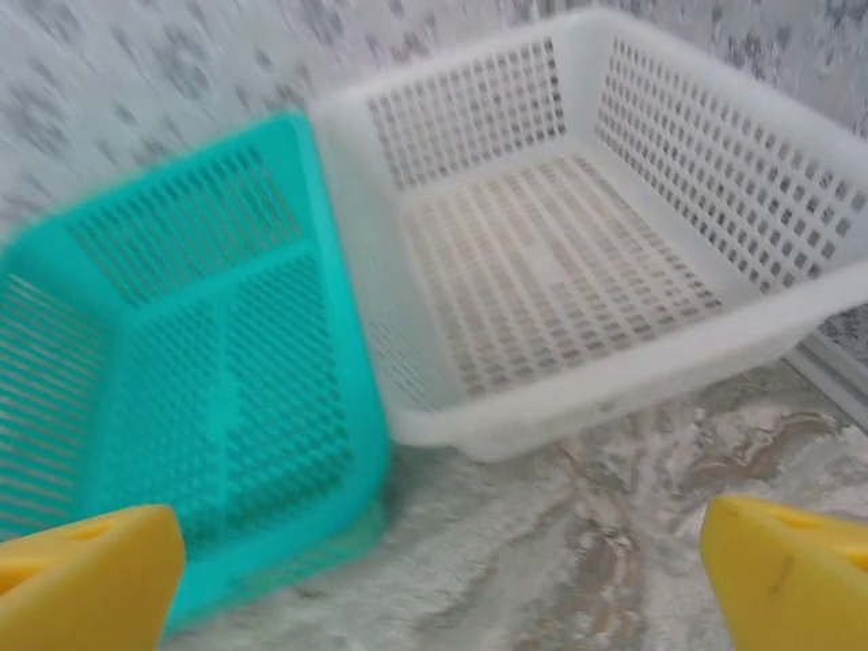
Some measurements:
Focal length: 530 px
Would the white basket at (594, 224) be cut away before the middle if you cropped the photo bit by bit from its left side? Answer: no
Relative to the white basket at (594, 224), is the camera's pointing error a rightward one? Answer: no
